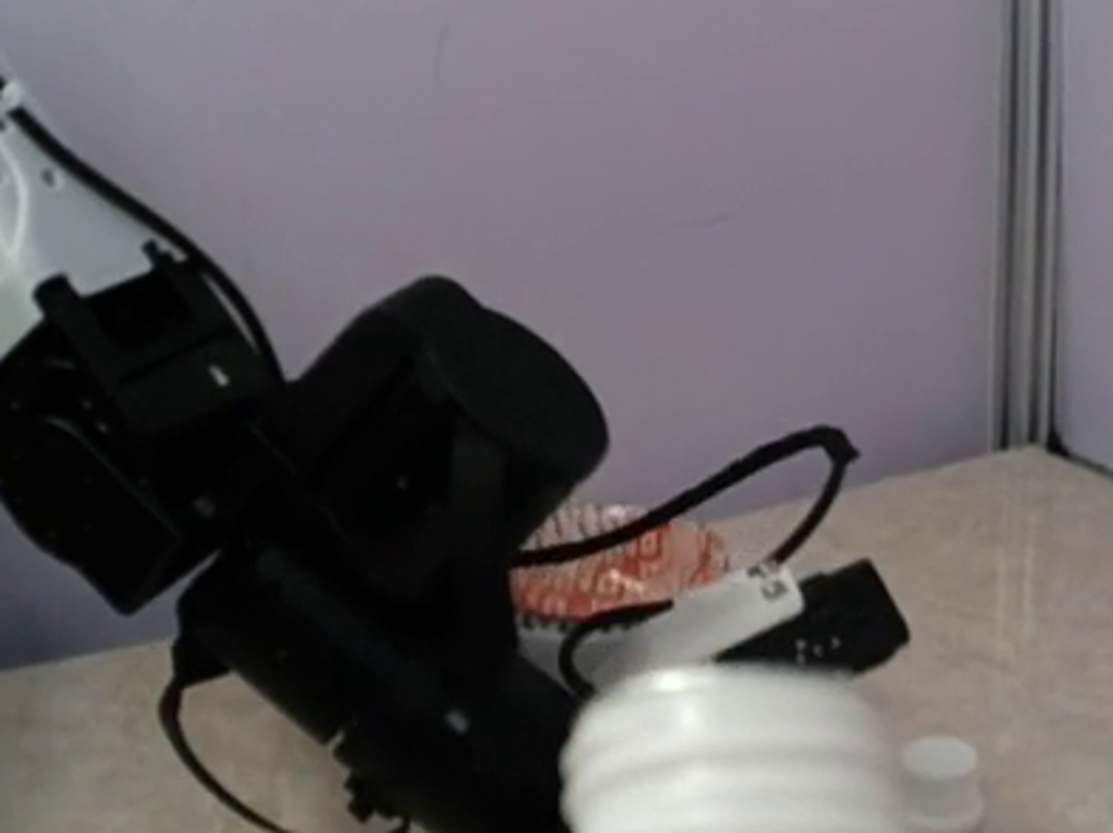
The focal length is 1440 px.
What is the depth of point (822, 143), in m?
0.93
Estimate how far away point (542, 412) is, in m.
0.36
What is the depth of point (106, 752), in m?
0.60
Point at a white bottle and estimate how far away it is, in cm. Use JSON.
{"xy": [729, 791], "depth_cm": 8.3}
